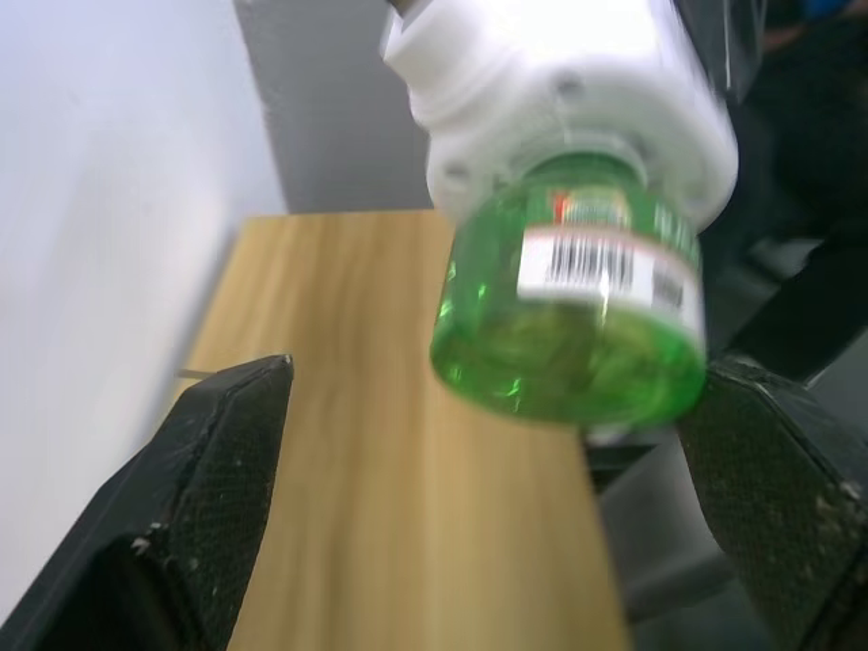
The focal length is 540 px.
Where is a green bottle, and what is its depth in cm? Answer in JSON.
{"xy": [571, 312], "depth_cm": 7.5}
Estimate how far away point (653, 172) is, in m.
0.10
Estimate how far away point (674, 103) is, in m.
0.09
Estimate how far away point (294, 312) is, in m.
0.49
